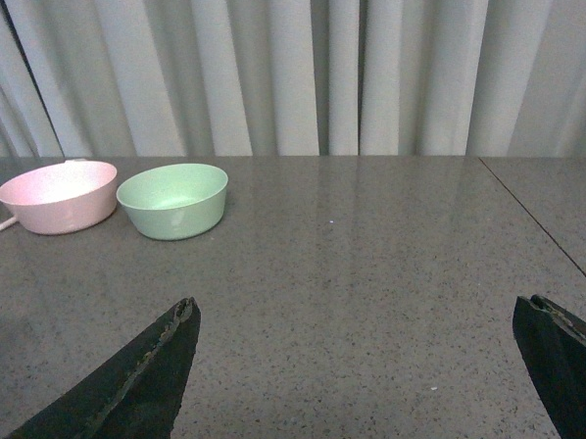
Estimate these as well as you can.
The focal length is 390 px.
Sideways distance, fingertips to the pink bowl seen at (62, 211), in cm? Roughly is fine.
left: 27cm

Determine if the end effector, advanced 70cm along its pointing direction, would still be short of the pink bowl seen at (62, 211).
no

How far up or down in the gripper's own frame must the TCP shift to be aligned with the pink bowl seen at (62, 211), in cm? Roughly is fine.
down: 13cm

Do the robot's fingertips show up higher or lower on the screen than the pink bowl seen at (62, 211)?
lower

